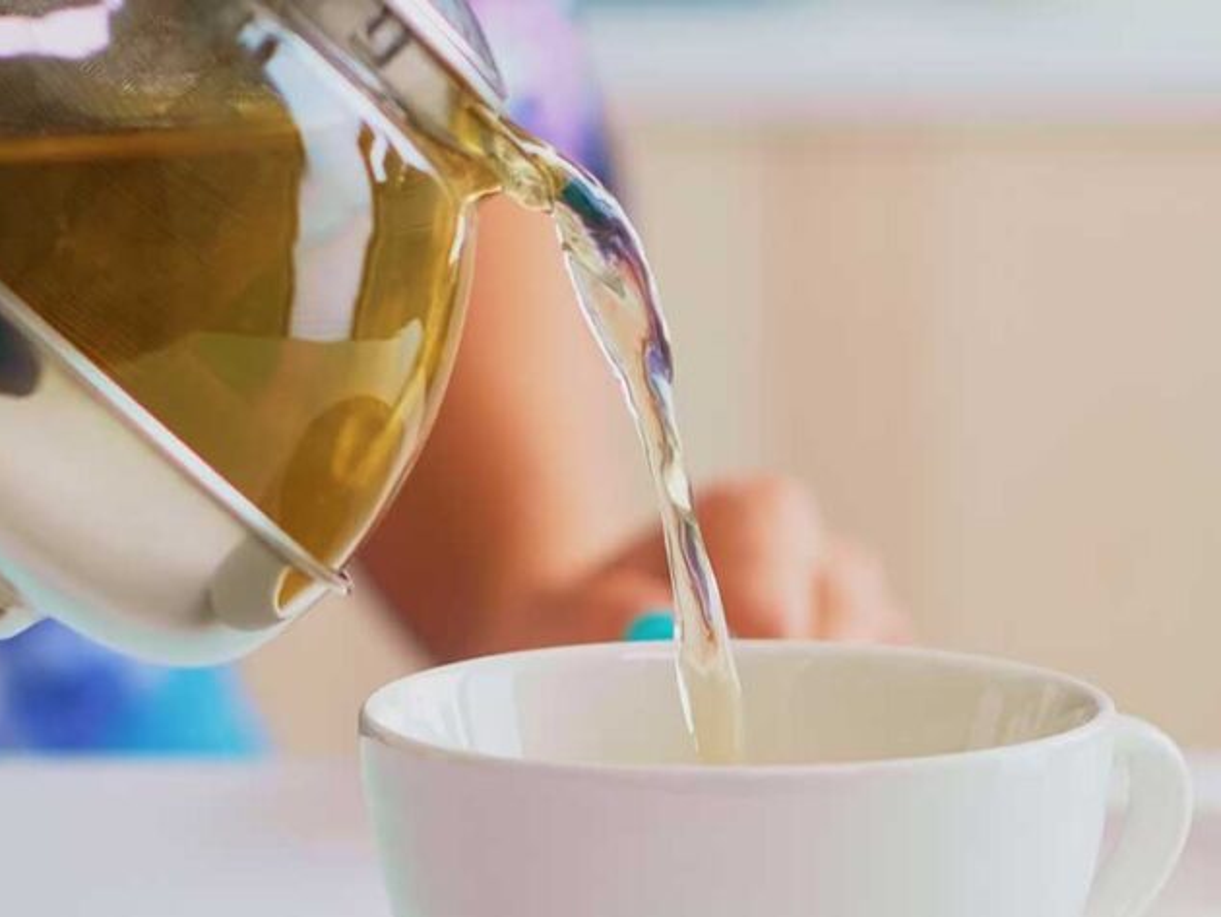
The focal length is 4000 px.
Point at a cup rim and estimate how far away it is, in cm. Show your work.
Position in the image: (741, 770)
Endpoints: (359, 724), (1115, 706)
Span in the image = √((1115 − 359)² + (724 − 706)²) = 756 px
True span ≈ 10.2 cm
Distance = focal length × true span / span in the image = 4000 × 10.2 / 756 = 54.0 cm
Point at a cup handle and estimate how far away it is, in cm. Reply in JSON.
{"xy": [1134, 846], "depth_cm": 56.6}
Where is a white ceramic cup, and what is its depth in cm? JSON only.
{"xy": [756, 900], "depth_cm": 51.9}
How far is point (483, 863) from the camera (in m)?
0.530
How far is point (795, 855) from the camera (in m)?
0.517
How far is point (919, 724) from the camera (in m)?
0.601
